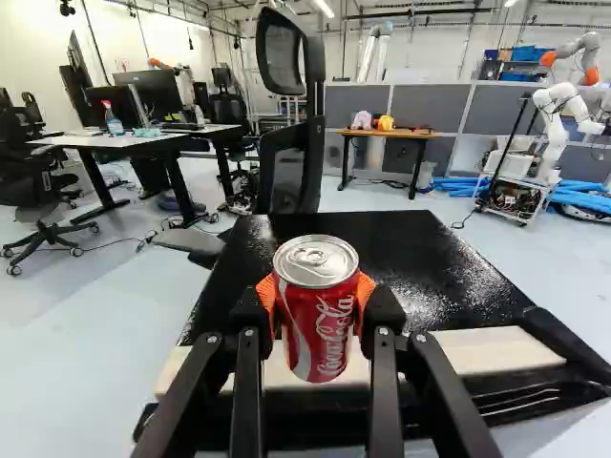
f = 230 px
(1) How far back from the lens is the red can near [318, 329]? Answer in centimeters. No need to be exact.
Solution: 15 cm
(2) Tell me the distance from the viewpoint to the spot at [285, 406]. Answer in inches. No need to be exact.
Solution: 9 in
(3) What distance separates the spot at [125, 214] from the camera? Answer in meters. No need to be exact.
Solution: 2.36 m
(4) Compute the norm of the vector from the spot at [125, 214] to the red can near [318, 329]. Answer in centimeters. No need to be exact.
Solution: 298 cm
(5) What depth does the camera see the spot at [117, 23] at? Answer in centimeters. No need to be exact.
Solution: 484 cm
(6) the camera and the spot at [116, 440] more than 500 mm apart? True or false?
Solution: true
